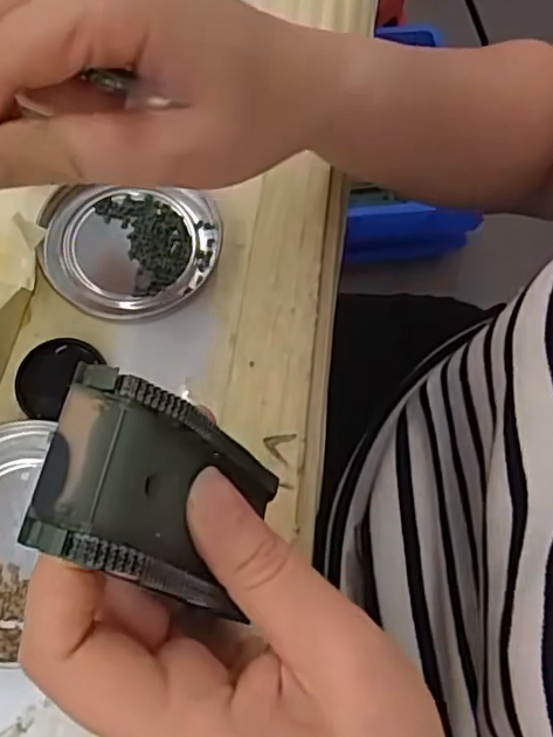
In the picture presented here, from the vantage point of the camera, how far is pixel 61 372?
0.27 metres

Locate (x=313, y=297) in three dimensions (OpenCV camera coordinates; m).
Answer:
(0.014, -0.034, 0.298)

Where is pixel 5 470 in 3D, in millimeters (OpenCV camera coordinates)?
(-105, 36, 258)

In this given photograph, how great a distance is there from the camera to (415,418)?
375mm

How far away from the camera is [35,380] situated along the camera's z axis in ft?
0.87

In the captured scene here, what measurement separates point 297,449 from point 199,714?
118 millimetres

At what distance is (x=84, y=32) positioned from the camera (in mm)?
161

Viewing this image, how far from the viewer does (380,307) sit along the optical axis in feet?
1.78

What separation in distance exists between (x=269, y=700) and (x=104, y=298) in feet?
0.54

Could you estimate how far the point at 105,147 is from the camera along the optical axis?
18.2cm

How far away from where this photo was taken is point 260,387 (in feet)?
0.93

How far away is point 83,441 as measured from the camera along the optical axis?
0.16m

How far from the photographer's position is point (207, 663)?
0.19 metres

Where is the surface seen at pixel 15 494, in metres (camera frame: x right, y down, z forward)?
(-0.099, 0.045, 0.256)

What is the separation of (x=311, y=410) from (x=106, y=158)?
0.456 feet
